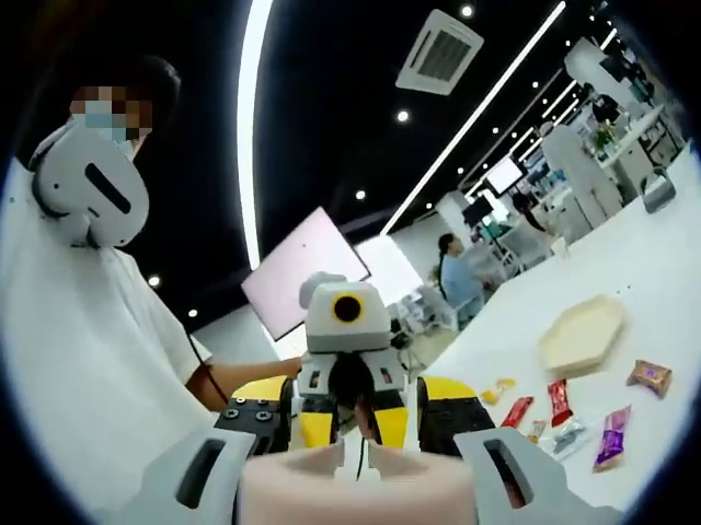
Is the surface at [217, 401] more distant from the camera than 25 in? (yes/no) no
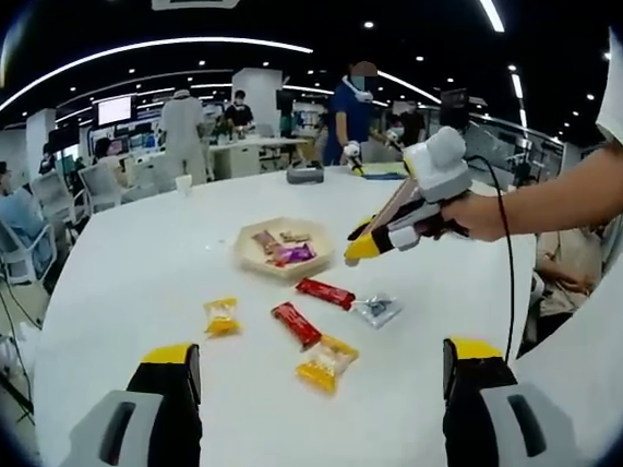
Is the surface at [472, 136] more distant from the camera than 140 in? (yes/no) yes
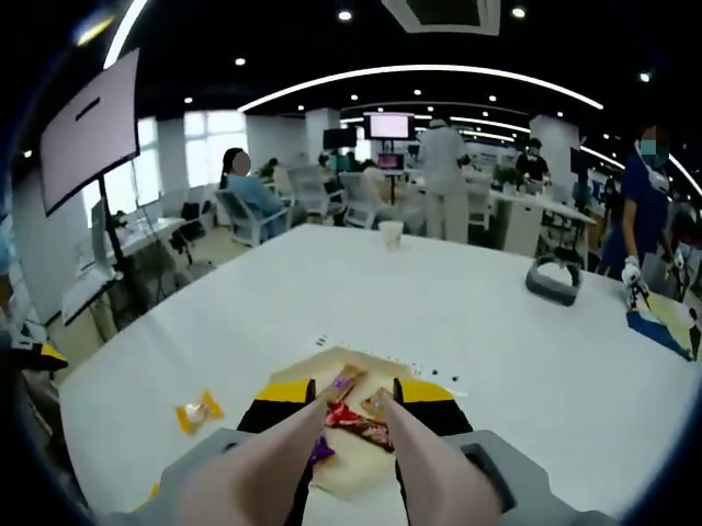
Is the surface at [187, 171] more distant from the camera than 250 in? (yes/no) no
